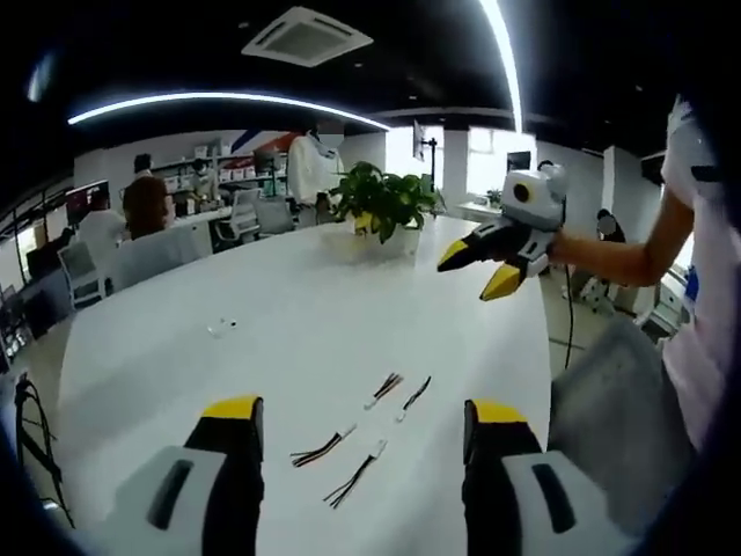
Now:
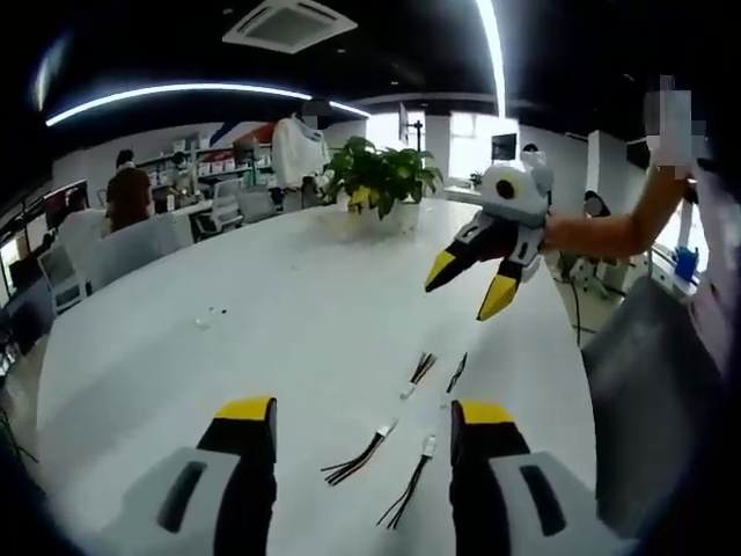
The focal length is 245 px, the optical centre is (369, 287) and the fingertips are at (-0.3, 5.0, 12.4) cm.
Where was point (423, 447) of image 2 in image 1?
[372, 449]
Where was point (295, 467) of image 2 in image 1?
[280, 461]
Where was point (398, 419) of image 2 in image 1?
[356, 425]
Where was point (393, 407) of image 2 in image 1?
[356, 414]
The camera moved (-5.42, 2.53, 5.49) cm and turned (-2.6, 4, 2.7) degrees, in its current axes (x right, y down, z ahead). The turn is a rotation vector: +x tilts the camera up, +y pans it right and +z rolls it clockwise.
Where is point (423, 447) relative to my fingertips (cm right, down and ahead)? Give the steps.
Match in image 1: (372, 449)
Lens distortion: too large to triangulate
Depth by eye: about 18.7 cm
Right of the camera: about 4.9 cm
Down from the camera: about 14.7 cm
From the fingertips = (right, down, depth) - fingertips = (4.9, 14.7, 18.7) - (-0.3, 5.0, 12.4) = (5.2, 9.7, 6.3) cm
Would the fingertips close on that exact spot? no
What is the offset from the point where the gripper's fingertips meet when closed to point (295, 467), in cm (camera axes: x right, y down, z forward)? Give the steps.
Match in image 1: (280, 461)
Lens distortion: too large to triangulate
Depth by eye: about 16.5 cm
Right of the camera: about -6.5 cm
Down from the camera: about 15.7 cm
From the fingertips = (right, down, depth) - fingertips = (-6.5, 15.7, 16.5) - (-0.3, 5.0, 12.4) = (-6.2, 10.7, 4.1) cm
Would the fingertips close on that exact spot? no
